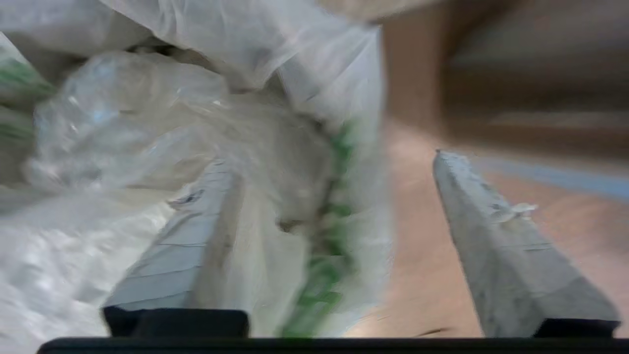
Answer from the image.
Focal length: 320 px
The spot at x=393, y=17 has a depth from the camera of 0.435 m.
The z-distance from the camera to the spot at x=401, y=179 is 0.488 m.
In camera coordinates, the spot at x=451, y=257 has a depth of 0.553 m.
